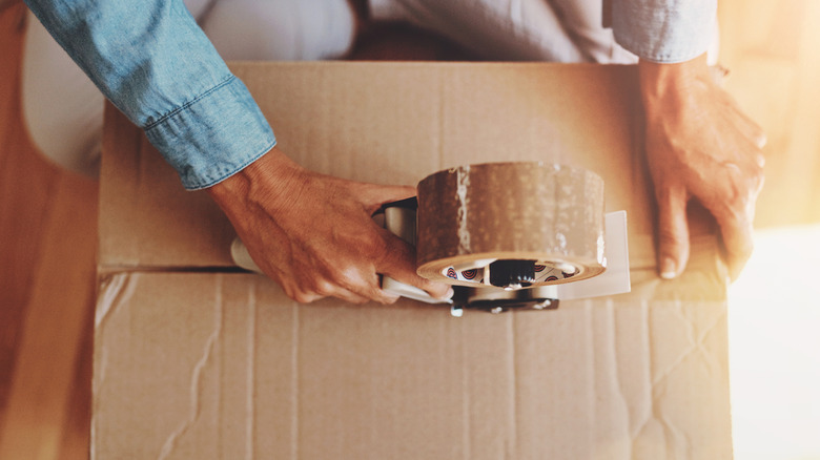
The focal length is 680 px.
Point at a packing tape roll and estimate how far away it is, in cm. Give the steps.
Position in the image: (511, 223)
Edges: (418, 225), (601, 221)
Size in pixels = √((601 − 418)² + (225 − 221)²) = 183 px
Real size ≈ 11.3 cm
Distance from the camera = focal length × real size ÷ size in pixels = 680 × 11.3 ÷ 183 = 42.0 cm
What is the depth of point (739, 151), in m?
0.615
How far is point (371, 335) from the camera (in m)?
0.615
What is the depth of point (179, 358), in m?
0.618
